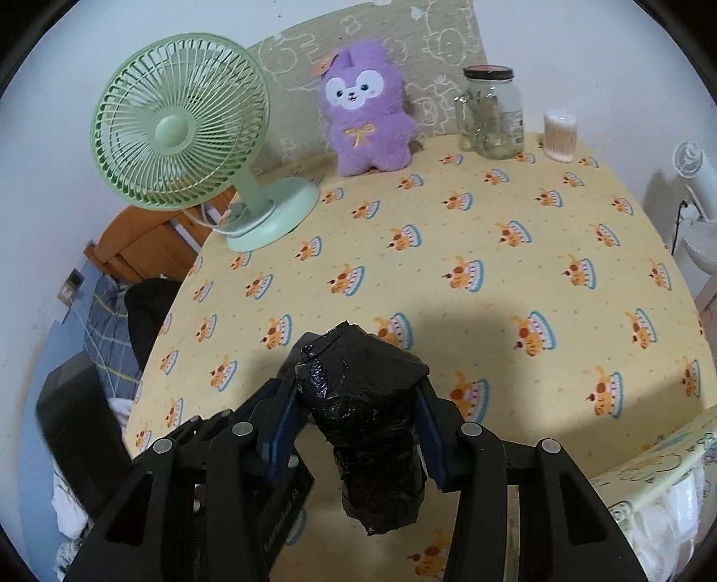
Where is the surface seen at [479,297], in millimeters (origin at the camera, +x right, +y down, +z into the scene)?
(104, -8, 218)

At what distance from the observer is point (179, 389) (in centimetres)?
26.9

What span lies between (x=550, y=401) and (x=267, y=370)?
9.44 inches

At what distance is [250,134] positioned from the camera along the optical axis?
24.7 cm

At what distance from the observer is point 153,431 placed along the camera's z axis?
0.804ft

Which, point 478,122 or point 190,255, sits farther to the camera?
point 190,255

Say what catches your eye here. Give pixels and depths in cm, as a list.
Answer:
- purple plush [365, 107]: 31.0 cm

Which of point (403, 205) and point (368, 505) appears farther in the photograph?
point (403, 205)

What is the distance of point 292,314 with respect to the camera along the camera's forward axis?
0.276 meters

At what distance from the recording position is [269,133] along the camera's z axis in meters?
0.444

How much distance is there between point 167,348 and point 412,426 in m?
0.358

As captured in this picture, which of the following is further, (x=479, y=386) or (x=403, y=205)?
(x=403, y=205)

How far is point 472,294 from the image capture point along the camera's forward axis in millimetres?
222

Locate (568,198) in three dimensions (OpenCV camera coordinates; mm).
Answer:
(258, -131, 242)

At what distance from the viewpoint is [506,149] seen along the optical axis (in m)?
0.306

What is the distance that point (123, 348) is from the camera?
67.2 centimetres

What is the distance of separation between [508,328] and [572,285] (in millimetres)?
80

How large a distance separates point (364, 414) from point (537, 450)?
6.3 centimetres
